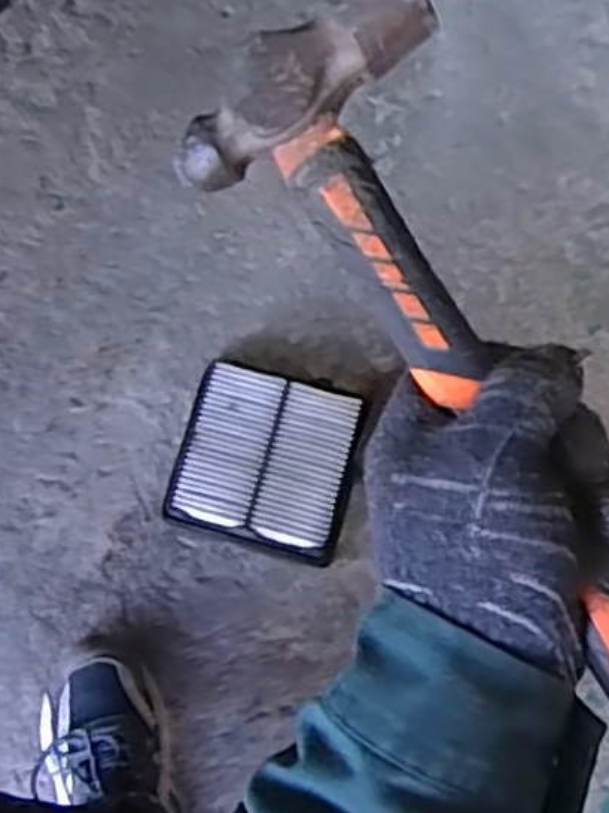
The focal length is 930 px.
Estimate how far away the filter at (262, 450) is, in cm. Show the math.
Edges: (181, 441), (351, 488)
Physical span ≈ 16.4 cm
Span in the image = √((351 - 181)² + (488 - 441)²) = 176 px
Distance from the camera = focal length · physical span / span in the image = 930 · 16.4 / 176 = 86.7 cm
